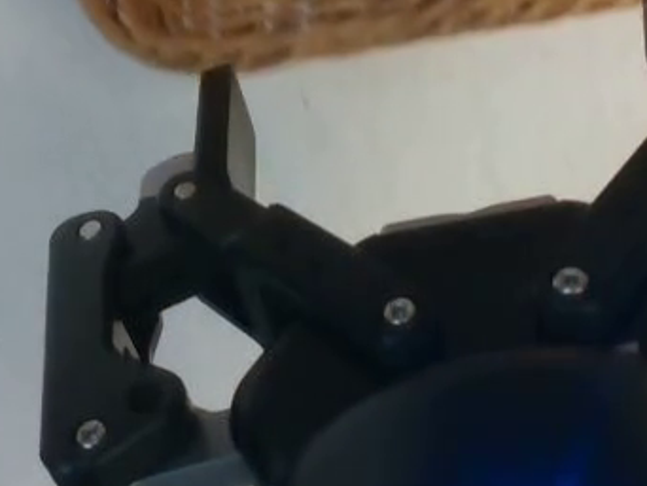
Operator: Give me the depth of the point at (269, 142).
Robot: The depth of the point at (269, 142) is 41.6 centimetres.
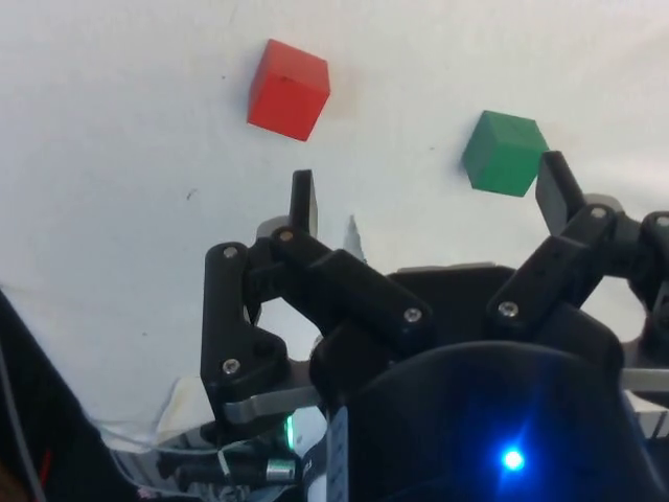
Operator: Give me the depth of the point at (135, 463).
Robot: The depth of the point at (135, 463) is 92.1 centimetres.
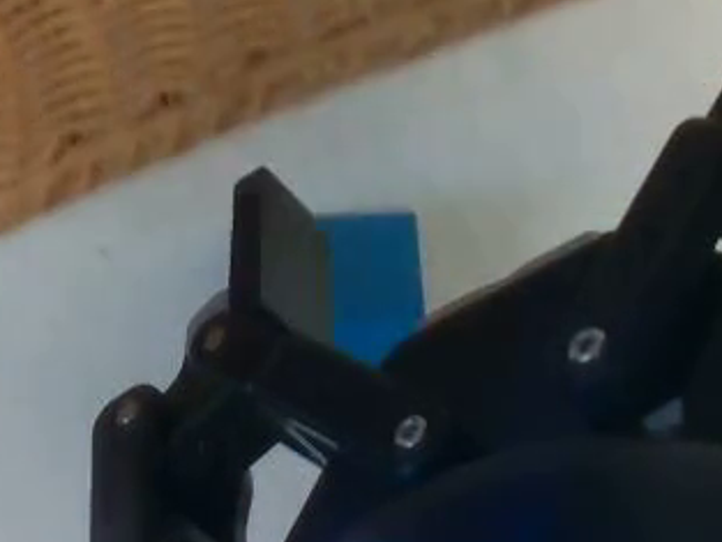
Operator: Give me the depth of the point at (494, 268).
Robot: The depth of the point at (494, 268) is 45.2 centimetres.
